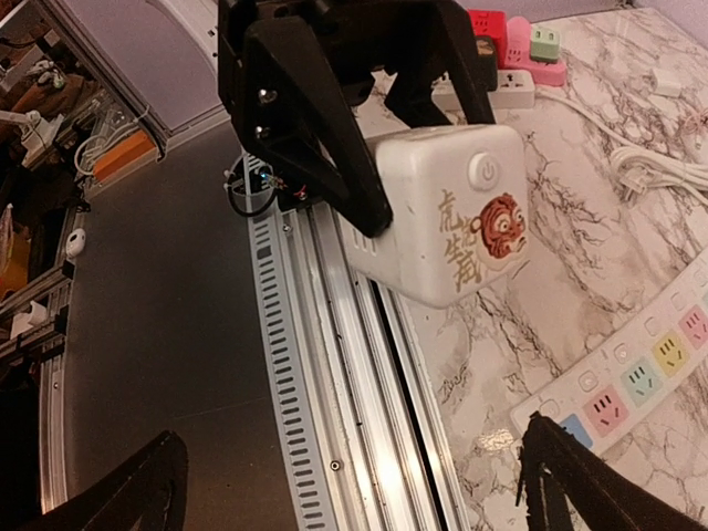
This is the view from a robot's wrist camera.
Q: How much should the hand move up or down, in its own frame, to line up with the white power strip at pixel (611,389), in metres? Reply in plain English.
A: For the arm to point straight at the white power strip at pixel (611,389), its up/down shift in the gripper frame is 0.119 meters down.
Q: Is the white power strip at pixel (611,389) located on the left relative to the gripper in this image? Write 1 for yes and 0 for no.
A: 0
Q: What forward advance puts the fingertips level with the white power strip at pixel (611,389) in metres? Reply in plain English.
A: The remaining forward travel before the fingers are even with the white power strip at pixel (611,389) is 0.119 meters.
